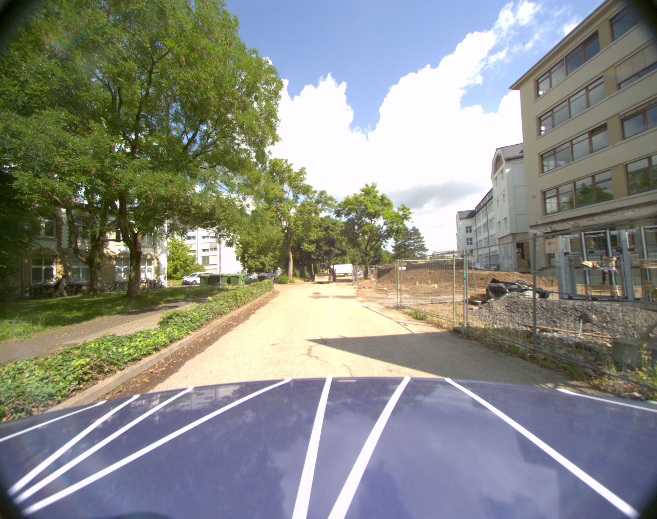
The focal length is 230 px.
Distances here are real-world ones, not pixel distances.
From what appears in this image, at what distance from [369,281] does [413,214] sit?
30.1 ft

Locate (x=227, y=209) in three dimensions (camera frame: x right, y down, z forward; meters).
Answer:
(-3.96, -2.03, 8.92)

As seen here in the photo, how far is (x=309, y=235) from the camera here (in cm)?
2929

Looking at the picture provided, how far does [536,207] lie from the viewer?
77.3 feet

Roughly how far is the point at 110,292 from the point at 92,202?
17.4 m

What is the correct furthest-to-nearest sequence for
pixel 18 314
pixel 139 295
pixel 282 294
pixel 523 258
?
1. pixel 523 258
2. pixel 282 294
3. pixel 139 295
4. pixel 18 314

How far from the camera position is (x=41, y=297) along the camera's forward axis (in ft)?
53.0

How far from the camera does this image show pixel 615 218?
17.6 meters

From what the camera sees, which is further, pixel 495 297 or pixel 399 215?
pixel 399 215

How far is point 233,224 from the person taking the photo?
29.8ft

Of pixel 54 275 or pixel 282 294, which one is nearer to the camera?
pixel 282 294

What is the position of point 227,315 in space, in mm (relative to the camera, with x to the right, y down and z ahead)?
(-3449, 1824, 7814)

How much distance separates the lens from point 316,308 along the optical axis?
1041cm

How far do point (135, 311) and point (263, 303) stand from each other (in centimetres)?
512

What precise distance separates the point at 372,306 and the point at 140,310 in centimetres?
1010

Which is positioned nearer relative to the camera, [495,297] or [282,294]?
[495,297]

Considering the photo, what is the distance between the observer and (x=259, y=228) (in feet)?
38.2

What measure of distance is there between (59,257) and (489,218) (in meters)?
73.5

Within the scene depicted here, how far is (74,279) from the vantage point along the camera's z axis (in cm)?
1966

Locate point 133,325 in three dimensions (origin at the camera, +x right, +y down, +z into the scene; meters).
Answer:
(-5.95, 1.92, 7.00)

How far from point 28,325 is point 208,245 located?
5094 centimetres

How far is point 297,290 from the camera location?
65.3 feet

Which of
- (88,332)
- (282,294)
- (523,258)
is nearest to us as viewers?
(88,332)
